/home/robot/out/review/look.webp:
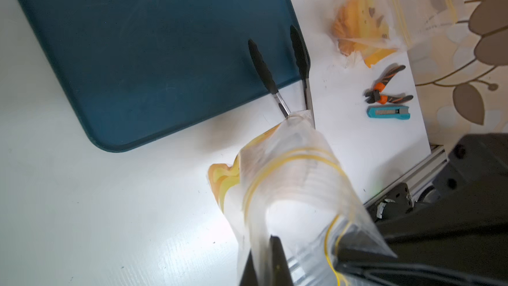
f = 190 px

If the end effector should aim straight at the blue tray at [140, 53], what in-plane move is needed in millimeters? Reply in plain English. Adjust 181mm to the left and 61mm up.
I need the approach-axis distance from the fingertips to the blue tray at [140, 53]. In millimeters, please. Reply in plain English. About 237mm, forward only.
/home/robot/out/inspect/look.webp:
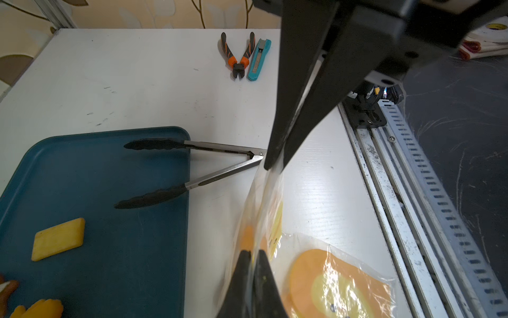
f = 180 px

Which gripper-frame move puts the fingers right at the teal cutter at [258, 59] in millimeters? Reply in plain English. To get to the teal cutter at [258, 59]: 12mm to the right, 93mm up and 417mm forward.
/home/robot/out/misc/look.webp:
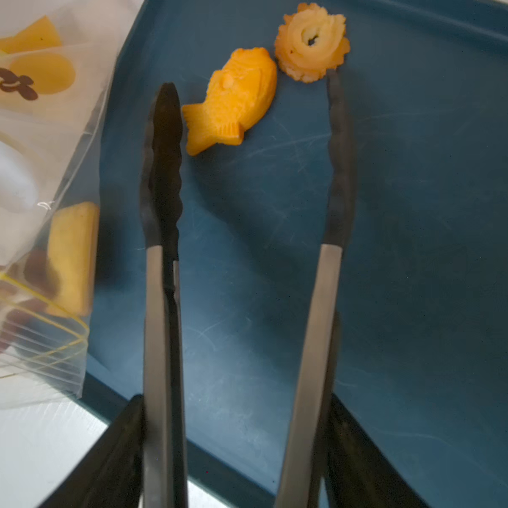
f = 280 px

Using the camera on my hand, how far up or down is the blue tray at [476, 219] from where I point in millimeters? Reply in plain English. Move 36mm up.
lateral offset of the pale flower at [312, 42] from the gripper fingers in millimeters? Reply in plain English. Just about 45mm to the right.
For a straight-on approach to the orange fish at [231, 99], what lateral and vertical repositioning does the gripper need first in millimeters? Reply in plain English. Needs 0mm to the right and 87mm up to point at the orange fish at [231, 99].
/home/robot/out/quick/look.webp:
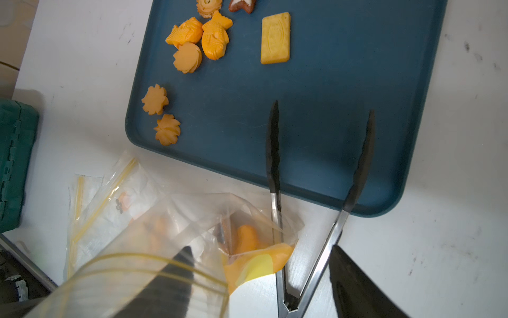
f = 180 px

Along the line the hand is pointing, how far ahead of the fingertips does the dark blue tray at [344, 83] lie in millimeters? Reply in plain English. That'd be 152mm.
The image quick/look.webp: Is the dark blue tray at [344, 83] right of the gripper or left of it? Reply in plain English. Right for the dark blue tray at [344, 83].
